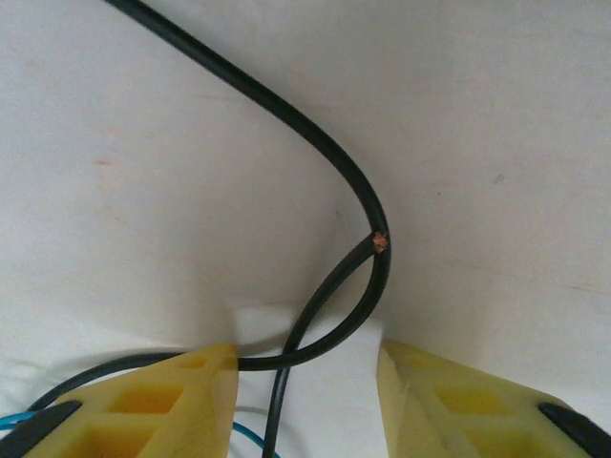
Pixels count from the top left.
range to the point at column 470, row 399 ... 7.2 centimetres
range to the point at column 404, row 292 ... 8.3 centimetres
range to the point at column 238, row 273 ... 8.6 centimetres
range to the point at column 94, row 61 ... 7.1 centimetres
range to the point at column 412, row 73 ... 6.5 centimetres
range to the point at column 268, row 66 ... 6.8 centimetres
